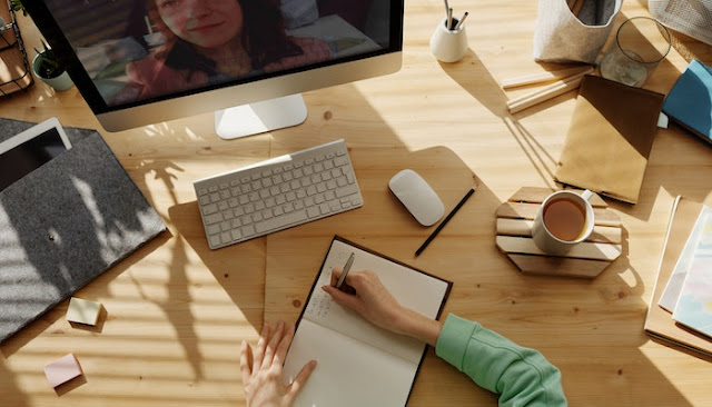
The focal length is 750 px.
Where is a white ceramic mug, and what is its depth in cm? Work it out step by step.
Position in the image: (550, 237)
Endpoints: (539, 247), (592, 192)
Size in pixels = √((592 − 539)² + (247 − 192)²) = 76 px
Real size ≈ 12.3 cm
Distance = focal length × real size / size in pixels = 750 × 12.3 / 76 = 121.4 cm
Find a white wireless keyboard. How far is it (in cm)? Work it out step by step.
Position in the image: (277, 194)
Endpoints: (201, 216), (353, 171)
Size in pixels = √((353 − 201)² + (216 − 171)²) = 159 px
Real size ≈ 27.3 cm
Distance = focal length × real size / size in pixels = 750 × 27.3 / 159 = 128.8 cm
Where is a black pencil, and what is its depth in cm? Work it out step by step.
Position in the image: (445, 221)
Endpoints: (415, 255), (474, 188)
Size in pixels = √((474 − 415)² + (255 − 188)²) = 89 px
Real size ≈ 15.6 cm
Distance = focal length × real size / size in pixels = 750 × 15.6 / 89 = 131.5 cm
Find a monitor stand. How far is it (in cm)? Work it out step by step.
Position in the image: (260, 117)
Endpoints: (215, 127), (306, 107)
Size in pixels = √((306 − 215)² + (127 − 107)²) = 93 px
Real size ≈ 17.1 cm
Distance = focal length × real size / size in pixels = 750 × 17.1 / 93 = 137.9 cm
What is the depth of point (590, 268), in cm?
123.9
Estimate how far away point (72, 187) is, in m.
1.30
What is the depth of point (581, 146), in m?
1.33
